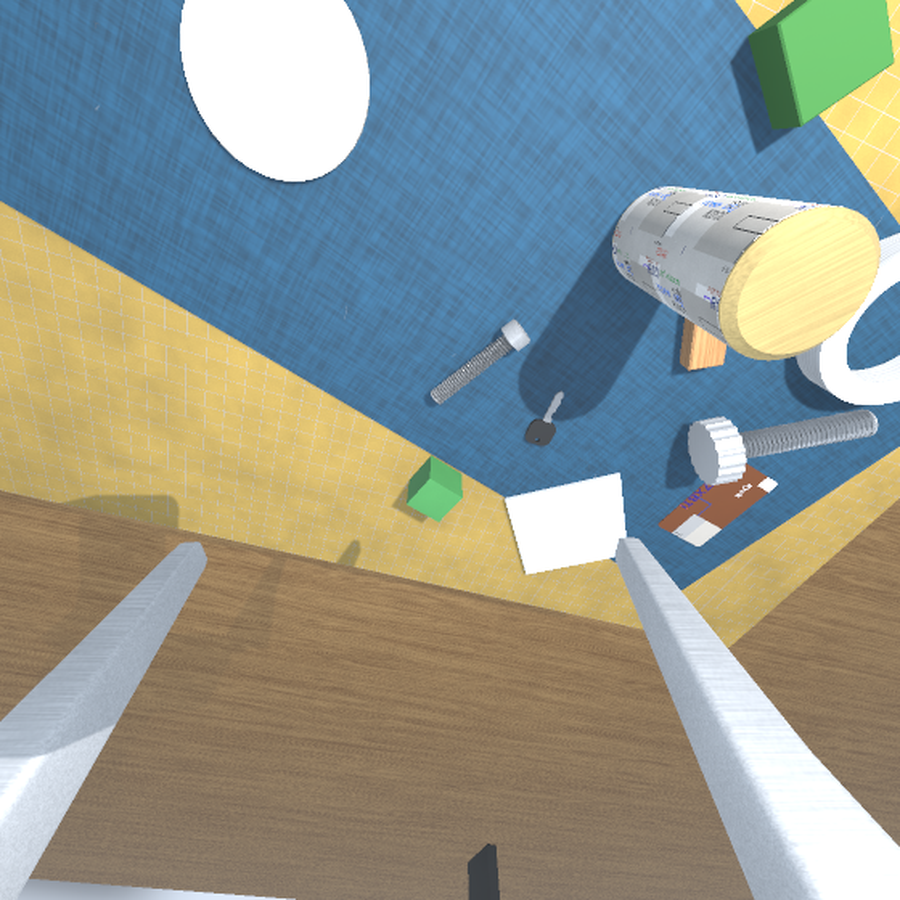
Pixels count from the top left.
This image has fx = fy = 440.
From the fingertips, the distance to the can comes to 0.148 m.
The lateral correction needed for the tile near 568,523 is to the right.
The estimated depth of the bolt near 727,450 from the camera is 0.301 m.
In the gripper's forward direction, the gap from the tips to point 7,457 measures 0.215 m.
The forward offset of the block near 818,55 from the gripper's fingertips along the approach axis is 0.185 m.
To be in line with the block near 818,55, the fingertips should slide 0.181 m to the right.
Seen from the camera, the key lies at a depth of 0.335 m.
